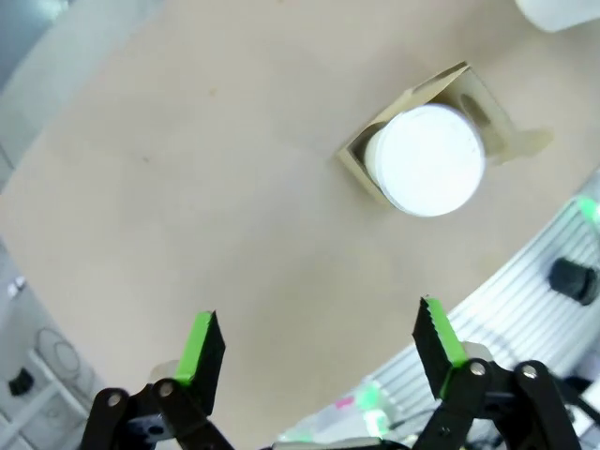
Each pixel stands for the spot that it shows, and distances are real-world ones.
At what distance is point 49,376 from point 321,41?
82.36 inches

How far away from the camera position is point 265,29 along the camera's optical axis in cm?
39.5

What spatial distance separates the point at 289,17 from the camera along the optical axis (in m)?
0.392

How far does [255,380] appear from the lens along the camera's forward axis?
0.471m

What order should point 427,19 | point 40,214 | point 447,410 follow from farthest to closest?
point 40,214 → point 427,19 → point 447,410

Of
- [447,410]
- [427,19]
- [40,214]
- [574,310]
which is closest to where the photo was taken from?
[447,410]

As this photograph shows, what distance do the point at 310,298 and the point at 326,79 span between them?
0.289 metres

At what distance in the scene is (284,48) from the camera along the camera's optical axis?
1.311 ft

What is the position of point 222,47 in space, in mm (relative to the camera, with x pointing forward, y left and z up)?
(400, 103, 243)

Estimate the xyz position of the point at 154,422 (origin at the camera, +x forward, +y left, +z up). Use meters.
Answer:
(0.084, 0.043, -0.057)

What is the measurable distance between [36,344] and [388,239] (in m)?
2.024

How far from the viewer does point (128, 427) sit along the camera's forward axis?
0.262 ft

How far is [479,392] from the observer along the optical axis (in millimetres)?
79

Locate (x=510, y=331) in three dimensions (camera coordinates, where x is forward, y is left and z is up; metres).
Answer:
(0.609, -0.451, -0.217)

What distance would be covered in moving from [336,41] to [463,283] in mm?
375

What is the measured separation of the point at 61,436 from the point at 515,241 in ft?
7.838

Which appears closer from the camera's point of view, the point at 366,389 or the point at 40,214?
the point at 40,214

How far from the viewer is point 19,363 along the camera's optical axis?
4.853ft

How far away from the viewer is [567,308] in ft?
1.955

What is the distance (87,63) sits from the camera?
4.045ft

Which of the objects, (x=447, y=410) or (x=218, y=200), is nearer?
(x=447, y=410)

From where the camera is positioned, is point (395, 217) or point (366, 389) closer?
point (395, 217)
